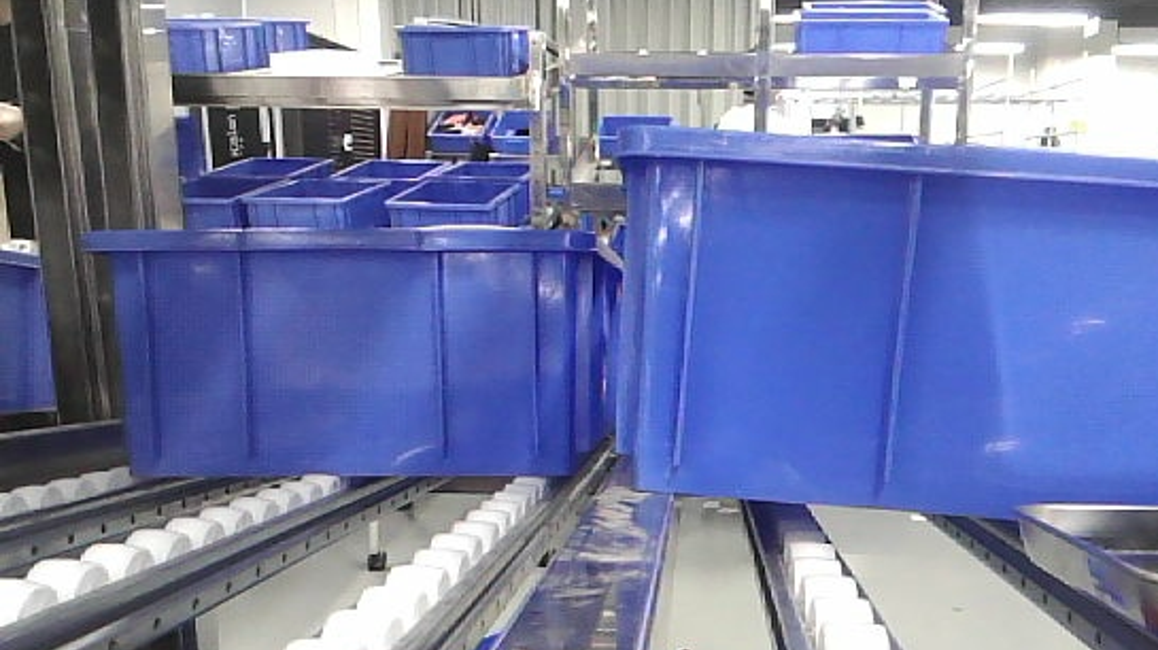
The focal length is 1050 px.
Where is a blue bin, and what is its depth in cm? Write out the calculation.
Location: (927, 328)
Edge pixels: (979, 515), (1000, 150)
Span in the image = √((1000 - 979)² + (515 - 150)²) = 366 px
Real span ≈ 17.2 cm
Distance = focal length × real span / span in the image = 1050 × 17.2 / 366 = 49.3 cm
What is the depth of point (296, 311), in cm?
71.0
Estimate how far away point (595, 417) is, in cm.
80.5
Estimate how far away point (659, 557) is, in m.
0.37
